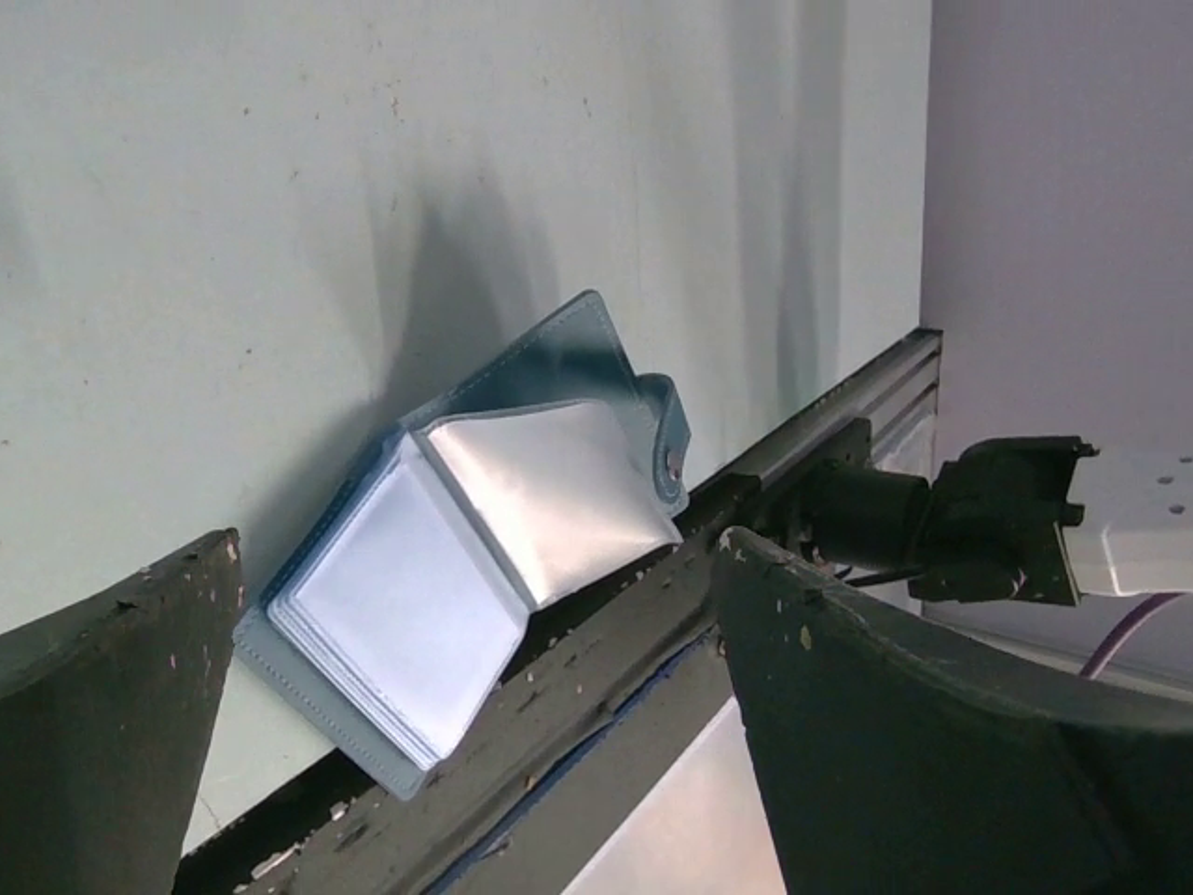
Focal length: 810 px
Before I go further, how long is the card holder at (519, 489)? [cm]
~15.2 centimetres

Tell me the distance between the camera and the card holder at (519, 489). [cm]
~26.8 centimetres

